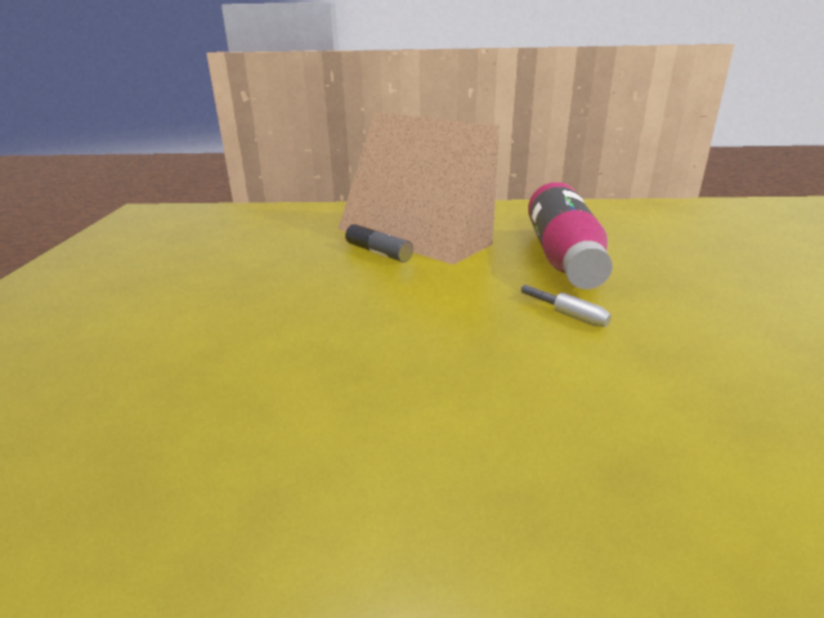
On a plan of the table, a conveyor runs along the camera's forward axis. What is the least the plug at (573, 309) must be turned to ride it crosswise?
47 deg.

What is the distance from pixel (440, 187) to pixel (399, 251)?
6.9cm.

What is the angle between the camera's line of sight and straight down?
62 deg.

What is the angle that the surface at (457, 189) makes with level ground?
60 deg.

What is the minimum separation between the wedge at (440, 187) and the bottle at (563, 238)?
3.3cm.

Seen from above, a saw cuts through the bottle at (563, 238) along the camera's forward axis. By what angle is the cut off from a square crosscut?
87 deg.

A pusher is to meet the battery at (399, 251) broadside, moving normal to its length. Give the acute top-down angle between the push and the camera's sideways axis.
47 deg.

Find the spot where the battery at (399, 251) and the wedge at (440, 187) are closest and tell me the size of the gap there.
1.1cm.

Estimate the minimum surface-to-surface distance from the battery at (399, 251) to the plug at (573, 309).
10.4cm.

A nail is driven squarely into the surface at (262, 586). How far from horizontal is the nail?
90 deg.

